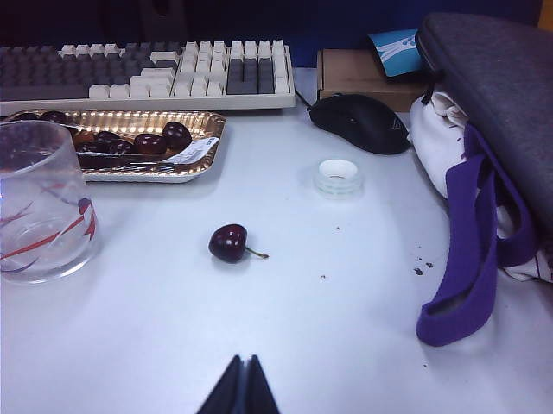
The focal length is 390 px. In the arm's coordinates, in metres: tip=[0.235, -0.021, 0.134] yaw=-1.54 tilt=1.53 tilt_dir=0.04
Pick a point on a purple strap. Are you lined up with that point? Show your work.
Purple strap: at (471, 259)
Where the gripper would land if lowered straight down: below the image
Error right in the image ≈ 0.125 m
Error up in the image ≈ 0.136 m
Image right, in the arm's axes = (cos(yaw), sin(yaw)) = (cos(-1.54), sin(-1.54)) = (0.031, -1.000)
Image up, in the arm's axes = (-sin(yaw), cos(yaw)) = (1.000, 0.031)
Move = error right × image right + error up × image up = 0.125 × (0.031, -1.000) + 0.136 × (1.000, 0.031) = (0.140, -0.121) m
Goal = tip + move = (0.235, -0.021) + (0.140, -0.121) = (0.375, -0.142) m
Distance to move = √(0.140² + (-0.121)²) = 0.185 m
Lined up (within 0.02 m)? 0.185 ≥ 0.02, so no
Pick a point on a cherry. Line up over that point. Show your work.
Cherry: at (229, 243)
Where the gripper would land if lowered straight down: below the image
Error right in the image ≈ -0.035 m
Error up in the image ≈ 0.158 m
Image right, in the arm's axes = (cos(yaw), sin(yaw)) = (cos(-1.54), sin(-1.54)) = (0.031, -1.000)
Image up, in the arm's axes = (-sin(yaw), cos(yaw)) = (1.000, 0.031)
Move = error right × image right + error up × image up = -0.035 × (0.031, -1.000) + 0.158 × (1.000, 0.031) = (0.157, 0.040) m
Goal = tip + move = (0.235, -0.021) + (0.157, 0.040) = (0.392, 0.019) m
Distance to move = √(0.157² + 0.040²) = 0.162 m
Lined up before the move (within 0.02 m)? 0.162 ≥ 0.02, so no
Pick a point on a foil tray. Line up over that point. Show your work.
Foil tray: at (194, 159)
Where the gripper would land if lowered straight down: below the image
Error right in the image ≈ -0.082 m
Error up in the image ≈ 0.271 m
Image right, in the arm's axes = (cos(yaw), sin(yaw)) = (cos(-1.54), sin(-1.54)) = (0.031, -1.000)
Image up, in the arm's axes = (-sin(yaw), cos(yaw)) = (1.000, 0.031)
Move = error right × image right + error up × image up = -0.082 × (0.031, -1.000) + 0.271 × (1.000, 0.031) = (0.268, 0.090) m
Goal = tip + move = (0.235, -0.021) + (0.268, 0.090) = (0.503, 0.069) m
Distance to move = √(0.268² + 0.090²) = 0.283 m
Lined up before the move (within 0.02 m)? 0.283 ≥ 0.02, so no
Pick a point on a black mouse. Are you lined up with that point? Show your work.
Black mouse: at (363, 122)
Where the gripper would land if lowered straight down: below the image
Error right in the image ≈ 0.086 m
Error up in the image ≈ 0.345 m
Image right, in the arm's axes = (cos(yaw), sin(yaw)) = (cos(-1.54), sin(-1.54)) = (0.031, -1.000)
Image up, in the arm's axes = (-sin(yaw), cos(yaw)) = (1.000, 0.031)
Move = error right × image right + error up × image up = 0.086 × (0.031, -1.000) + 0.345 × (1.000, 0.031) = (0.348, -0.075) m
Goal = tip + move = (0.235, -0.021) + (0.348, -0.075) = (0.583, -0.096) m
Distance to move = √(0.348² + (-0.075)²) = 0.356 m
Lined up (within 0.02 m)? 0.356 ≥ 0.02, so no
